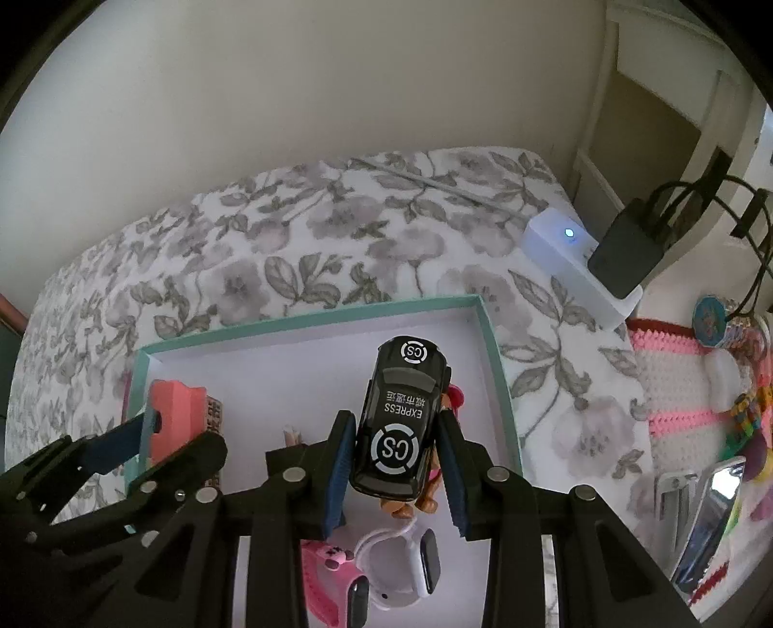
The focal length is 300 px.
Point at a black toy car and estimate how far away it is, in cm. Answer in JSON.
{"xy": [399, 416], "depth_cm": 11.0}
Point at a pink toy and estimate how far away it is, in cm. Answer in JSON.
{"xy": [334, 580], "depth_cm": 11.8}
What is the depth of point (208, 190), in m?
0.344
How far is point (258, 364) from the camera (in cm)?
21.3
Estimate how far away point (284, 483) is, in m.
0.075
